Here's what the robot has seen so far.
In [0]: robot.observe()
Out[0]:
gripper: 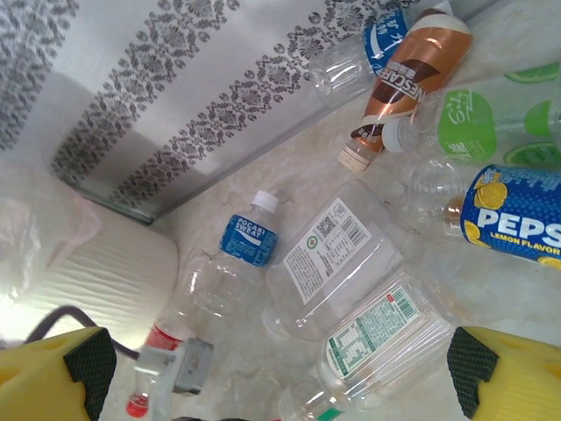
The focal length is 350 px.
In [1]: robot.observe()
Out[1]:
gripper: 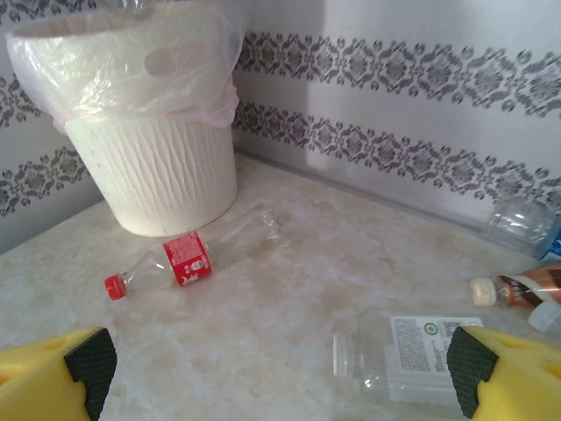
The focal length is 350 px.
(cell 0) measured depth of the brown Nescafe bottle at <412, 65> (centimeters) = 31.6
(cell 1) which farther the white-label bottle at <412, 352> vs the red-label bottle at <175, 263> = red-label bottle
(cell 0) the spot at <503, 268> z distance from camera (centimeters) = 24.5
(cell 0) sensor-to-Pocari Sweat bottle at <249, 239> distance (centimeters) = 40.7
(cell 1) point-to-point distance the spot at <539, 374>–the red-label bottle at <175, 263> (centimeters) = 39.7
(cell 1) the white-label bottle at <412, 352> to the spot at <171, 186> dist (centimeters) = 37.0
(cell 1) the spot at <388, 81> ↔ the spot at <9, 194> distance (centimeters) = 64.0
